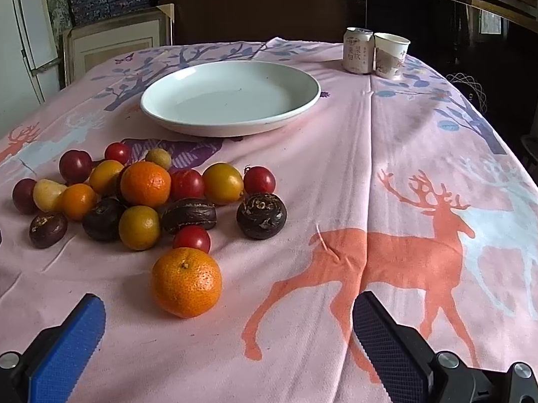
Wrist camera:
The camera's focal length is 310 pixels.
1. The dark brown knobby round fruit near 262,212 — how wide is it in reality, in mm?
about 40 millimetres
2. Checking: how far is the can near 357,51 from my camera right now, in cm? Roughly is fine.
about 50 centimetres
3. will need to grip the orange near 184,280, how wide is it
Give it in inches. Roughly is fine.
about 2 inches
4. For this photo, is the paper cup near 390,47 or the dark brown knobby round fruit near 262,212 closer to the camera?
the dark brown knobby round fruit
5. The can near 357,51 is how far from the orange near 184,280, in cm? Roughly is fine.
about 55 centimetres
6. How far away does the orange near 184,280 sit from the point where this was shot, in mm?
about 180 millimetres
